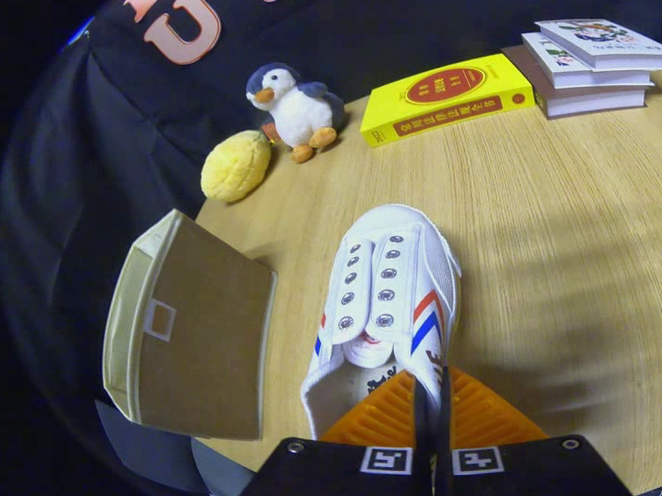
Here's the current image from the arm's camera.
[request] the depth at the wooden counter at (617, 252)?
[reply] From the viewpoint of this photo, the wooden counter at (617, 252) is 6.6 inches away.
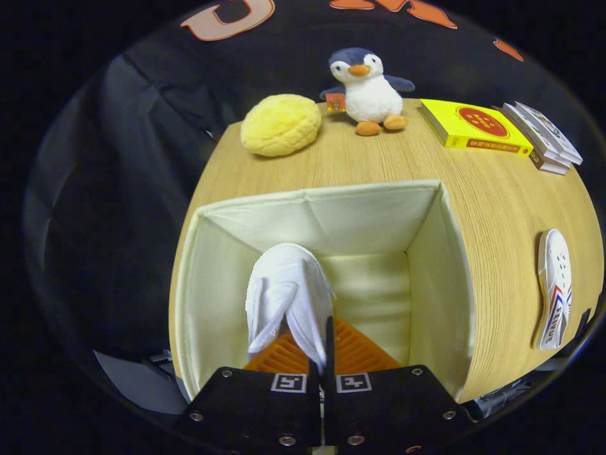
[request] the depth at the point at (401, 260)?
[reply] From the viewpoint of this photo, the point at (401, 260) is 9.2 inches away.
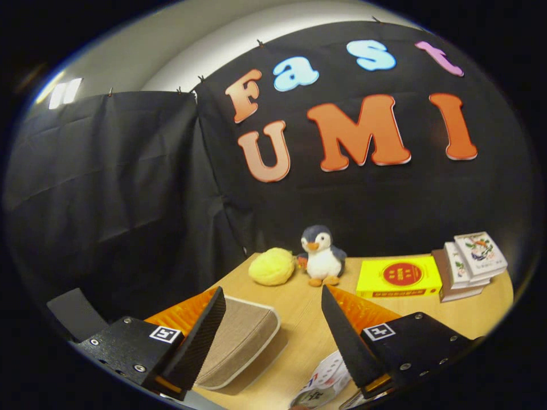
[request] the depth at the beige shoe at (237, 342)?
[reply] From the viewpoint of this photo, the beige shoe at (237, 342) is 8.7 inches away.
